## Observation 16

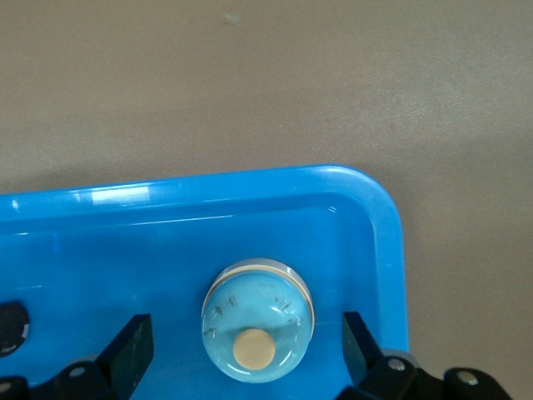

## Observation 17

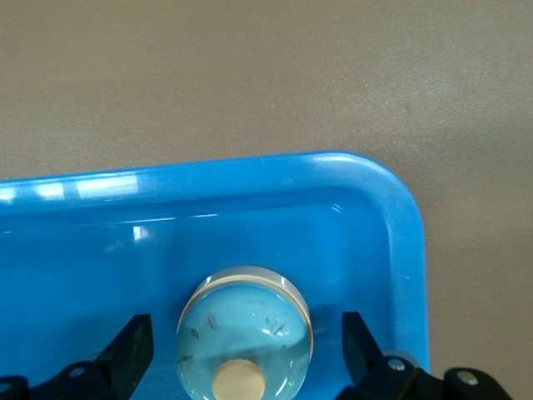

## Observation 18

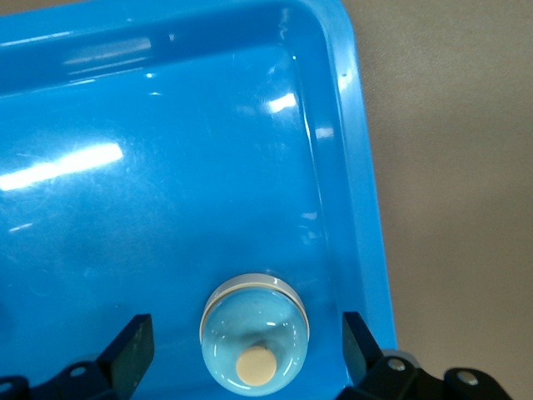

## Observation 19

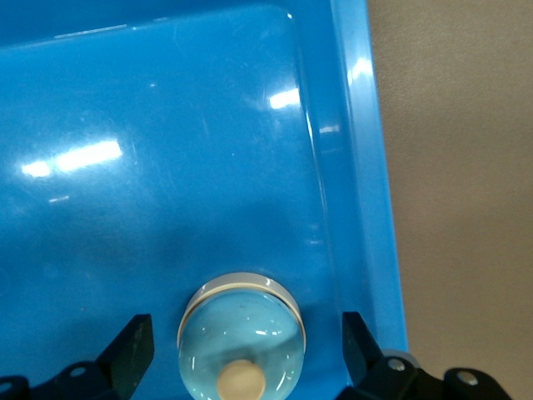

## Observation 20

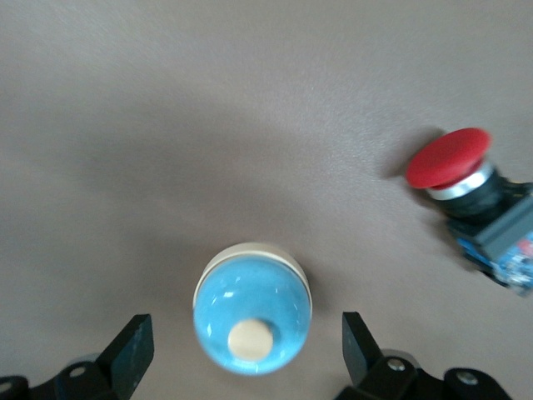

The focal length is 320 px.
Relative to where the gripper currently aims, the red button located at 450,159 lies 91 mm to the right and 80 mm up.
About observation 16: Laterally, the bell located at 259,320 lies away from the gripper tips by 6 mm to the right.
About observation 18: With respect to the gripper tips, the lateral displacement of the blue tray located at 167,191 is 47 mm to the left.
